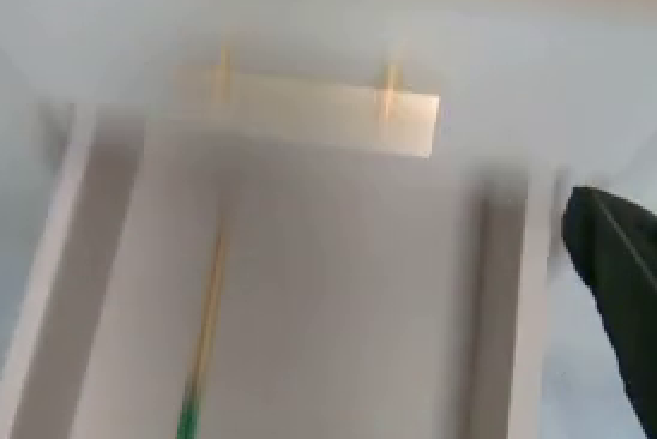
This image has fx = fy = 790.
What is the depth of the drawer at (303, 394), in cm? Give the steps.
Physical size ≈ 37.5 cm
Edges: (3, 370), (533, 414)
Apparent size = √((533 − 3)² + (414 − 370)²) = 532 px
Depth = focal length × physical size ÷ apparent size = 790 × 37.5 ÷ 532 = 55.7 cm
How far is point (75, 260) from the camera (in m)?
0.618
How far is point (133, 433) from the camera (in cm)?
65.0
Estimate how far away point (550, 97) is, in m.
0.388
